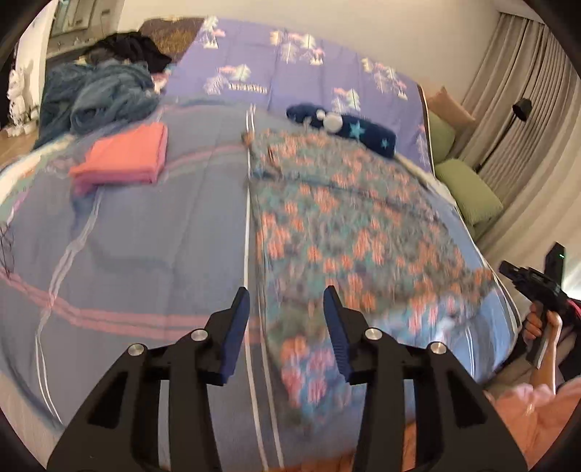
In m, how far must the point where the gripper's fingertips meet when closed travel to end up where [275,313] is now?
0.065

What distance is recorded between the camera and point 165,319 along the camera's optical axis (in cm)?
17.5

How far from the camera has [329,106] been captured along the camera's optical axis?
2.995ft

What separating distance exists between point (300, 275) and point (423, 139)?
1400 millimetres

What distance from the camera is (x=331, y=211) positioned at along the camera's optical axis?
12.24 inches

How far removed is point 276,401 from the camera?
0.455 ft

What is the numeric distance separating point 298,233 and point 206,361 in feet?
0.674

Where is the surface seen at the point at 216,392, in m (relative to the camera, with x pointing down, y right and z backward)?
(0.123, -0.056, -0.138)

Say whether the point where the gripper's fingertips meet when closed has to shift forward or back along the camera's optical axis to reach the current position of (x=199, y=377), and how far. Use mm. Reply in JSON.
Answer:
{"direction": "back", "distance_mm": 73}

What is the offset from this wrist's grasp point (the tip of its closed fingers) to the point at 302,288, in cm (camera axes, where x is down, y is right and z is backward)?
(1.6, 1.5, -7.9)

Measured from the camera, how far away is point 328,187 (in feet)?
1.163

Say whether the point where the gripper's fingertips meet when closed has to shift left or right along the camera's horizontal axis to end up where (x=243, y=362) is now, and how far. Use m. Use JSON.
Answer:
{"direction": "left", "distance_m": 0.035}

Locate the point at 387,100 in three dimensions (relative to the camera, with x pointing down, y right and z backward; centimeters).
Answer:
(-82.1, 60.8, -107.0)

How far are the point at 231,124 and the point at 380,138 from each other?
0.440 meters

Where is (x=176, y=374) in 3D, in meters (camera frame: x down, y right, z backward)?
(0.044, -0.035, -0.054)

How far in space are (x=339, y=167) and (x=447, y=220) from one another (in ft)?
1.147

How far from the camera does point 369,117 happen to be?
1009 millimetres

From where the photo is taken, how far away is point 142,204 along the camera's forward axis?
29.8 cm

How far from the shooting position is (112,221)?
0.274 metres

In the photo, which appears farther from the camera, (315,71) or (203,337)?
(315,71)

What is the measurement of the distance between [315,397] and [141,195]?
1.228 ft

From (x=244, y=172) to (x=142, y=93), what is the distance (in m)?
0.656

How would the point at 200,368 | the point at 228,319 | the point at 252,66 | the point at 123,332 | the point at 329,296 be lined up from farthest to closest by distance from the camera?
the point at 252,66 > the point at 123,332 > the point at 329,296 > the point at 228,319 > the point at 200,368

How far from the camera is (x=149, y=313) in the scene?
0.178 m

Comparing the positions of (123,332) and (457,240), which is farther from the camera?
(457,240)

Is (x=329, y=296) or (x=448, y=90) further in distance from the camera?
(x=448, y=90)

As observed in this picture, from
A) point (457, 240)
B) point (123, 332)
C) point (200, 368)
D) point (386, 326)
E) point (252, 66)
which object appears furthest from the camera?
point (252, 66)
